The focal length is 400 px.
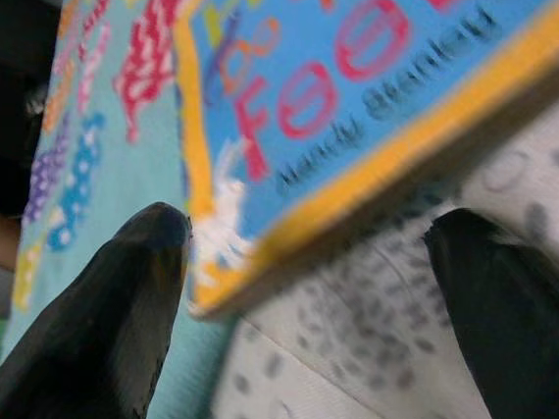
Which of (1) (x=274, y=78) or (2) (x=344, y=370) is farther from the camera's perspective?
(1) (x=274, y=78)

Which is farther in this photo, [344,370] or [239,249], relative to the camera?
[239,249]

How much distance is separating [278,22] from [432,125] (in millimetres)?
96

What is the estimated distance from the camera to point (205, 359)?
158 mm

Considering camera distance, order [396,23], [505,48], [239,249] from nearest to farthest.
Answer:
[505,48], [396,23], [239,249]

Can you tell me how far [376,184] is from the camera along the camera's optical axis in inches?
4.17

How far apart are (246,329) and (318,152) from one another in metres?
0.07

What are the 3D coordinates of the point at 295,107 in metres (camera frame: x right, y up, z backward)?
(0.006, 0.035, -0.139)

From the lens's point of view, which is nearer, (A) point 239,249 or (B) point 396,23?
(B) point 396,23

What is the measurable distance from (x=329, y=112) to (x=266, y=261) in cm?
5.2

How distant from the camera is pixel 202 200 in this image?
0.17m

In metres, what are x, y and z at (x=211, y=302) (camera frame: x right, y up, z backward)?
(-0.024, -0.033, -0.142)

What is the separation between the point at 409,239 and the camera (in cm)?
11.0

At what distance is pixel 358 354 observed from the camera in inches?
4.48

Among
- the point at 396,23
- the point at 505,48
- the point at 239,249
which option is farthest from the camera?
the point at 239,249

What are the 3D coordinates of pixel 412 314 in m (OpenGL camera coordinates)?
(0.035, -0.028, -0.105)

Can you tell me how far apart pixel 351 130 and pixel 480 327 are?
0.205 feet

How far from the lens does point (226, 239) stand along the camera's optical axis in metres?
0.15

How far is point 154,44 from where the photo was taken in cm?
32.7

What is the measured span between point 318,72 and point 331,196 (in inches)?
1.87

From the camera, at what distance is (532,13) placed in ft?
0.28

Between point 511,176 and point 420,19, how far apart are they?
0.161 ft

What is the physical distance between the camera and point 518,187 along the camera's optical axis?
9.2 centimetres
